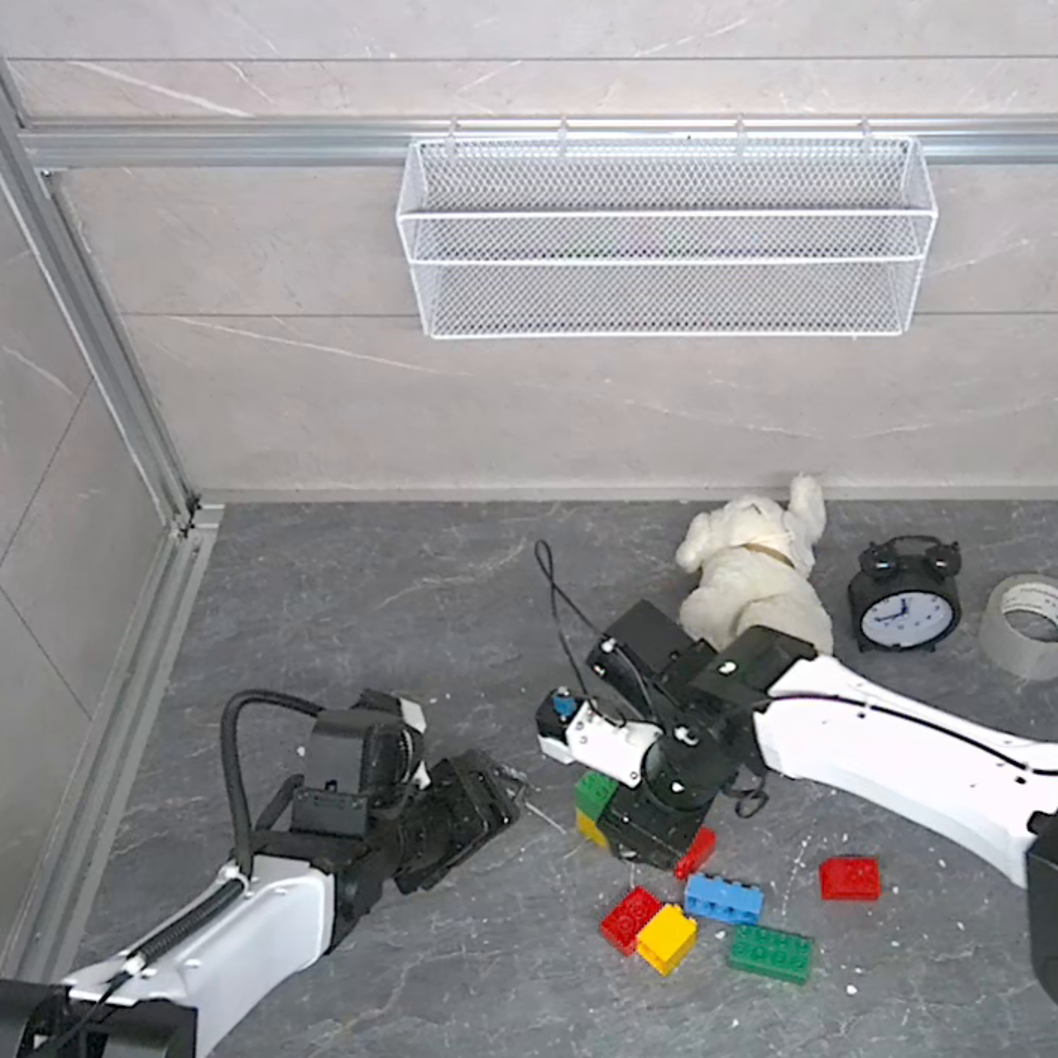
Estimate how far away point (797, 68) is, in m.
0.903
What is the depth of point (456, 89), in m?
0.912
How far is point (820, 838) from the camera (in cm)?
97.0
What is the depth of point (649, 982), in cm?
89.0
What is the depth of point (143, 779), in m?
1.016
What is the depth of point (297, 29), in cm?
87.8
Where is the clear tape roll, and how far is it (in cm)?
(1052, 598), 110.9 cm
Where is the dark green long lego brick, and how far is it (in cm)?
(797, 959), 88.1 cm
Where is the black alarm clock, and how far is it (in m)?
(904, 595), 1.034 m
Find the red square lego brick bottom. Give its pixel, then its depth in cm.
(631, 914), 90.4 cm
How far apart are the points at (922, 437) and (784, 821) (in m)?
0.473
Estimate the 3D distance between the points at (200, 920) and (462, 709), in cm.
50.3
